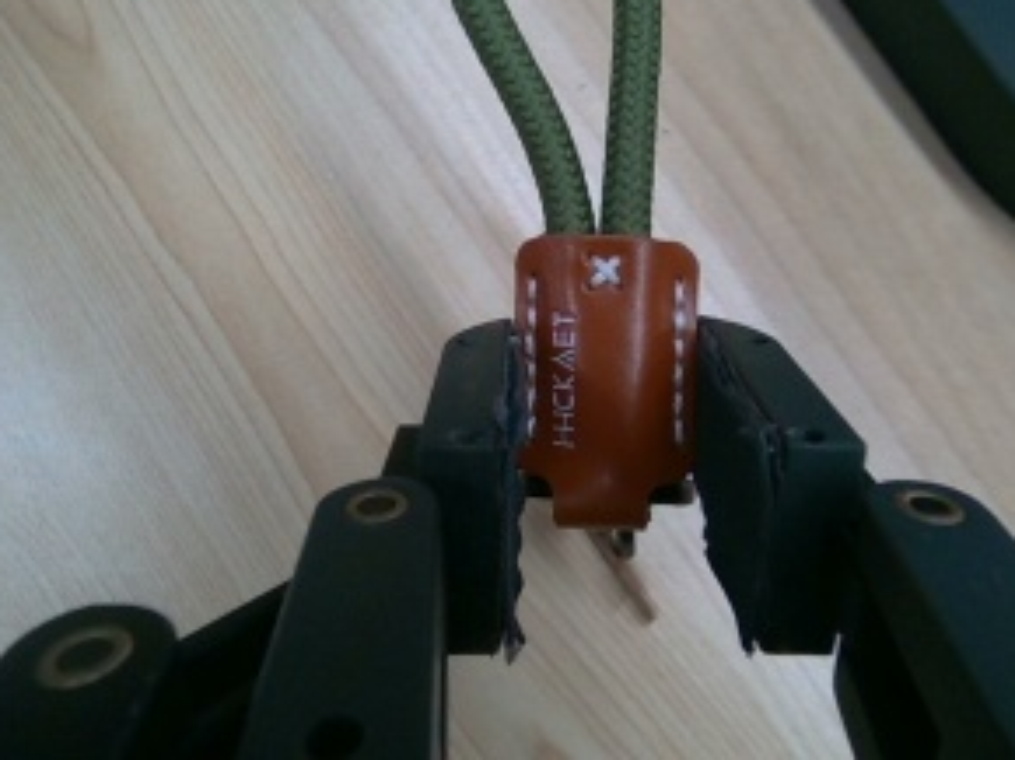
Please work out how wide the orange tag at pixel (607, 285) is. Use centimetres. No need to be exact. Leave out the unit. 2
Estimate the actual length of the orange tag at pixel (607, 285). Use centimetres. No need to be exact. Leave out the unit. 4
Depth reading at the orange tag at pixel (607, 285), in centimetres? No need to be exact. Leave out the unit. 9
